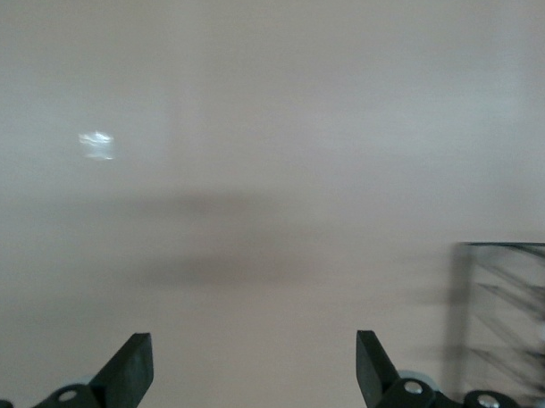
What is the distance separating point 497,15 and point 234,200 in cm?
37.8

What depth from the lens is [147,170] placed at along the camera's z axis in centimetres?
43.5

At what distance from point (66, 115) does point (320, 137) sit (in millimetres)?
314

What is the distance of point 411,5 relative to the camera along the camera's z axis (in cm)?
39.9

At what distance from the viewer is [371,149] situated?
1.382 feet

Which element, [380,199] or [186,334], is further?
[186,334]

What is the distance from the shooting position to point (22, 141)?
0.435 meters

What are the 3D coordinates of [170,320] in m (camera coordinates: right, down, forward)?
(-0.136, 0.154, 0.458)

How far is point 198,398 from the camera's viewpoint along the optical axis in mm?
471

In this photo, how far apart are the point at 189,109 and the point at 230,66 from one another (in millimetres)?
71

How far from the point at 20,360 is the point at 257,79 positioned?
1.615ft

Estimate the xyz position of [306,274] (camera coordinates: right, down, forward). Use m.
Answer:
(0.043, 0.091, 0.444)

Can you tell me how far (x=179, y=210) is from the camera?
1.442ft

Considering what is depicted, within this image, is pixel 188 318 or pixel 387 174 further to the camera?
pixel 188 318

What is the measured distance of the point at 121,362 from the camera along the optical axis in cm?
12.4

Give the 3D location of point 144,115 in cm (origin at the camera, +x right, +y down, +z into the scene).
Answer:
(-15.7, -10.8, 42.7)

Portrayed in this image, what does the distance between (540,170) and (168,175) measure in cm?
45.9

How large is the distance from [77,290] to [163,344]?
5.30 inches

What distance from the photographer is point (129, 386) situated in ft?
0.418

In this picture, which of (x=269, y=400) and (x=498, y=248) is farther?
(x=269, y=400)

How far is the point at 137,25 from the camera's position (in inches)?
16.26
